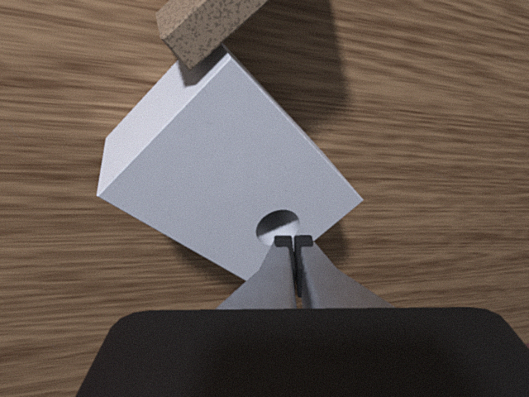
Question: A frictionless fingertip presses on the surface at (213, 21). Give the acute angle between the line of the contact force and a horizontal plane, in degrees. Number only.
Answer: 90

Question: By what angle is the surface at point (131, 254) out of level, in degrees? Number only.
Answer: 0

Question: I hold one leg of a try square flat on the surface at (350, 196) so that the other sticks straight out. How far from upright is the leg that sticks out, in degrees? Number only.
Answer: 0

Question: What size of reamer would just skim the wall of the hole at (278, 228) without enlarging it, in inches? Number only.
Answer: 1

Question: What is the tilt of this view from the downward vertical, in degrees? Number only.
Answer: 39

